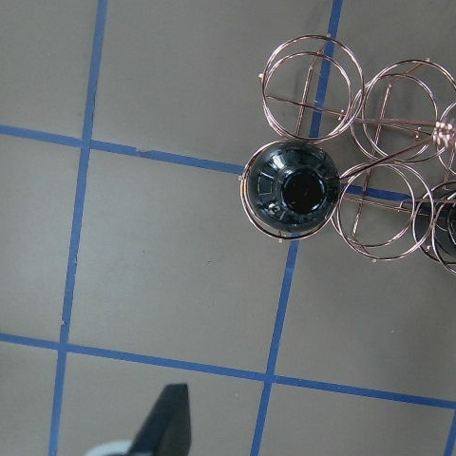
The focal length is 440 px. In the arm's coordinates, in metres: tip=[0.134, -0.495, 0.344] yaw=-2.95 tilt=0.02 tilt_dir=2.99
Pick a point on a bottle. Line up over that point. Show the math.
Bottle: at (293, 187)
Going straight down, the gripper lands at: (293, 248)
Error right in the image ≈ -0.006 m
Error up in the image ≈ 0.073 m
Image right, in the arm's axes = (cos(yaw), sin(yaw)) = (cos(-2.95), sin(-2.95)) = (-0.982, -0.190)
Image up, in the arm's axes = (-sin(yaw), cos(yaw)) = (0.190, -0.982)
Move = error right × image right + error up × image up = -0.006 × (-0.982, -0.190) + 0.073 × (0.190, -0.982) = (0.020, -0.071) m
Goal = tip + move = (0.134, -0.495) + (0.020, -0.071) = (0.154, -0.566) m
Distance to move = √(0.020² + (-0.071)²) = 0.074 m
Lined up before moving (within 0.02 m)? 0.074 ≥ 0.02, so no
